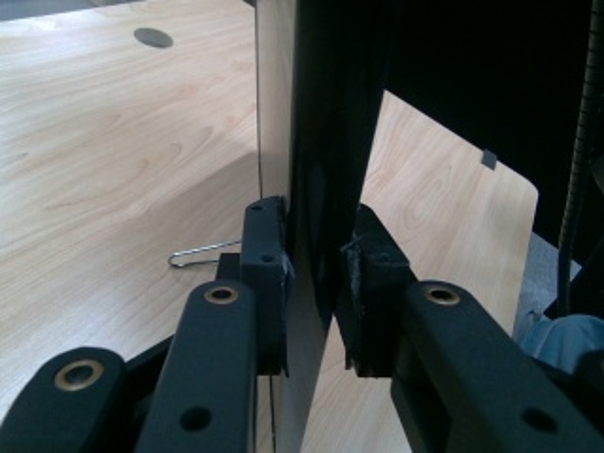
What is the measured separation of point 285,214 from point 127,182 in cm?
27.7

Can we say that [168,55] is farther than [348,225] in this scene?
Yes

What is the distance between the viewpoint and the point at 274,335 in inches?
3.19

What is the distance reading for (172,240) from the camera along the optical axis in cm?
31.1

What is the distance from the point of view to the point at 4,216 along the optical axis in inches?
10.55

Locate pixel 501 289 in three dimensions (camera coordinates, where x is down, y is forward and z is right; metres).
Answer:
(0.063, 0.425, 0.196)

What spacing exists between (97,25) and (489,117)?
2.192 feet

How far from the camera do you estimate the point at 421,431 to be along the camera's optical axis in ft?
0.226

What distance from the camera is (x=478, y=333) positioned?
67 mm

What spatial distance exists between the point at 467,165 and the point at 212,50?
1.233 feet

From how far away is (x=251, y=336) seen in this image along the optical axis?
0.064 metres

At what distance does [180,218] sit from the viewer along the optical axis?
1.074 ft

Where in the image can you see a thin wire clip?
[201,253]

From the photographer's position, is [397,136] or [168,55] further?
[397,136]

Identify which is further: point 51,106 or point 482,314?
point 51,106

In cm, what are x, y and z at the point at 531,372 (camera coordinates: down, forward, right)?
(2.0, 5.9, 3.1)

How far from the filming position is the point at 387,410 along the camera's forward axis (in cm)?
28.8

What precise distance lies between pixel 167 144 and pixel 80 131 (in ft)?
0.251
